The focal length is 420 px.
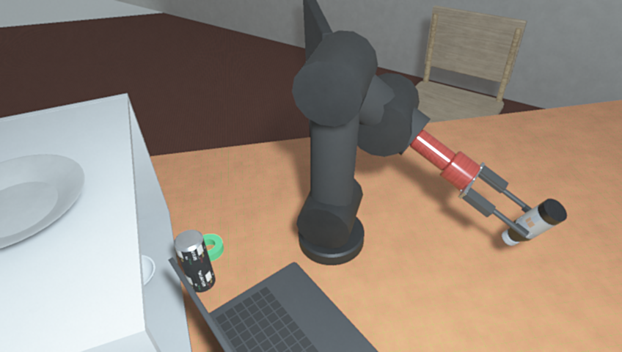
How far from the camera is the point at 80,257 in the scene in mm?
502

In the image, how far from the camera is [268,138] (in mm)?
2702

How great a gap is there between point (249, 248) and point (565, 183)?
0.785 m

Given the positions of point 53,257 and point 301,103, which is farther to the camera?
point 301,103

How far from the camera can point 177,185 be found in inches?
43.09

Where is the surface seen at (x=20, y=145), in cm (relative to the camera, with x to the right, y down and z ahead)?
(-47.5, -5.0, 68.8)

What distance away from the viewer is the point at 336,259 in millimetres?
860

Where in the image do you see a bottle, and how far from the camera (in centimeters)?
(537,221), 69.9 centimeters

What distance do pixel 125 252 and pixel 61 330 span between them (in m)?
0.105

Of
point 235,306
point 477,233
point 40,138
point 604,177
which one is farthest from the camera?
point 604,177

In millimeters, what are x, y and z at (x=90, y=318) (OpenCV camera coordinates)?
(-229, 148, 439)

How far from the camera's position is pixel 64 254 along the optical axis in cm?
50.7

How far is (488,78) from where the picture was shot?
203.5 centimetres

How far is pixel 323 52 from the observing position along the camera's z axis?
2.042 ft

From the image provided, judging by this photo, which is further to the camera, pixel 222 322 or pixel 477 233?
pixel 477 233

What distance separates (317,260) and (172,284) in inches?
11.67

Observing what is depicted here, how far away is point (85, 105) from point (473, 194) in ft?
2.354

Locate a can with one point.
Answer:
[195, 259]

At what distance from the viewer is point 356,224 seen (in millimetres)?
916
